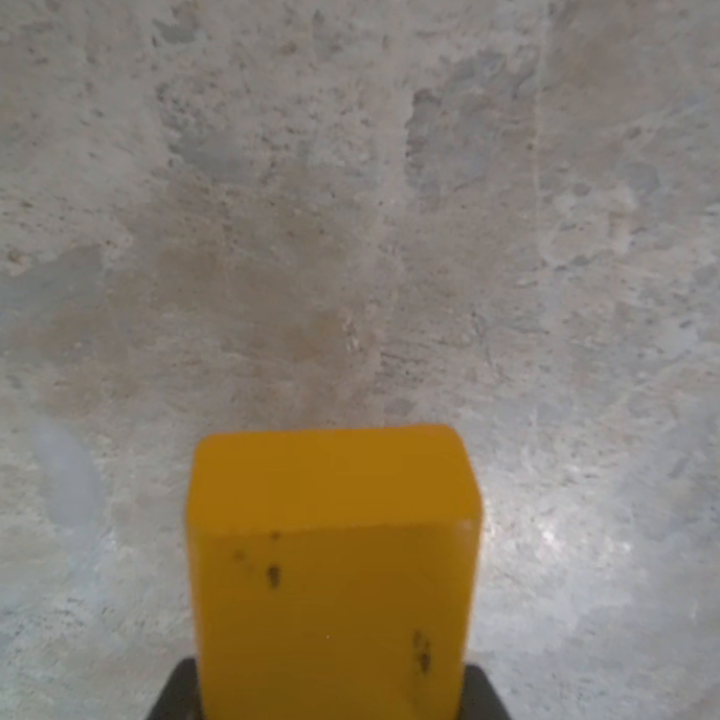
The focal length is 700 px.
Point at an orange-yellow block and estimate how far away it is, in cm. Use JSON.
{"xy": [330, 520], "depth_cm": 6.7}
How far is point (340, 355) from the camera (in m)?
0.107
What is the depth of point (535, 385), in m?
0.109
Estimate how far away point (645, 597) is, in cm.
12.3
